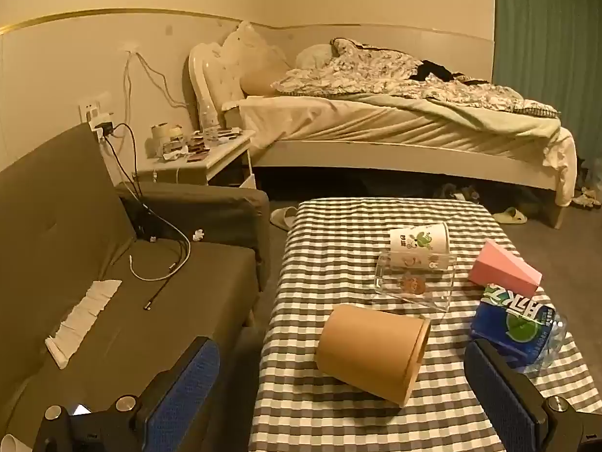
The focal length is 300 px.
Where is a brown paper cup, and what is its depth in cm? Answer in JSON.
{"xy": [372, 352], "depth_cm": 24.1}
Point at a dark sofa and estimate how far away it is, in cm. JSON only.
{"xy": [84, 272], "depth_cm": 64.4}
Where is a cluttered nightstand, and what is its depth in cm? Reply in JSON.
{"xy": [196, 151], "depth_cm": 106.4}
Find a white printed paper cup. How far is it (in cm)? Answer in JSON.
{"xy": [420, 238], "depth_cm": 39.9}
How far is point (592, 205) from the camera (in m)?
1.748
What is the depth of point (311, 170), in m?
1.677
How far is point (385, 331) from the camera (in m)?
0.248
